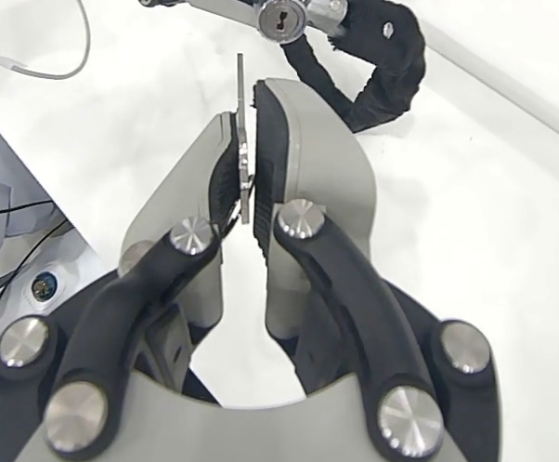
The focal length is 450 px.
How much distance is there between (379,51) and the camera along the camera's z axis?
7.30 inches

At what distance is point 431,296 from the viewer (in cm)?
42.2

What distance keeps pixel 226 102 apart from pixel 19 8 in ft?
1.06

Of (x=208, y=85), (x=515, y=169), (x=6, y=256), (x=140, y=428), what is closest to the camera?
(x=140, y=428)

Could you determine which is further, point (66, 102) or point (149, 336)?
point (66, 102)

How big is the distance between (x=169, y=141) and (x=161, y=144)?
0.01 meters

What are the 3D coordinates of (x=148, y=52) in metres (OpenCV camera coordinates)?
(-0.154, -0.200, 0.468)

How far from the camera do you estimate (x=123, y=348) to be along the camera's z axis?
72mm

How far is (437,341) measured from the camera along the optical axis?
0.08 m

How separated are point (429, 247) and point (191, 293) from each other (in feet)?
1.21

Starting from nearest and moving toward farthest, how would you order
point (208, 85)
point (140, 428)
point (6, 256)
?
point (140, 428) → point (208, 85) → point (6, 256)

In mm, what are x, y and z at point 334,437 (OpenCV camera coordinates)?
(7, 27, 67)

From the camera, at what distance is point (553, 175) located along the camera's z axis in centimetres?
39.5

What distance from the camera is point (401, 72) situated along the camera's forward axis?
0.20m

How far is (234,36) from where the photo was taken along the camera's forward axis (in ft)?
1.47

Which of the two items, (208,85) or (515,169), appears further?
(208,85)

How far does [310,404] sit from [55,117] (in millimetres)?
525

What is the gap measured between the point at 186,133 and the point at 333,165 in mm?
392

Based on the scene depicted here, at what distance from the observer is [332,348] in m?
0.08

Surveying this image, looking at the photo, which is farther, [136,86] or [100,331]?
[136,86]

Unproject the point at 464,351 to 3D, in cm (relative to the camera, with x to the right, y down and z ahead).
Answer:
(3.0, 1.9, 7.9)

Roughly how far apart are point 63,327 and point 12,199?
0.70 metres

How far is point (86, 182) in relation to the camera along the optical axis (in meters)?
0.49
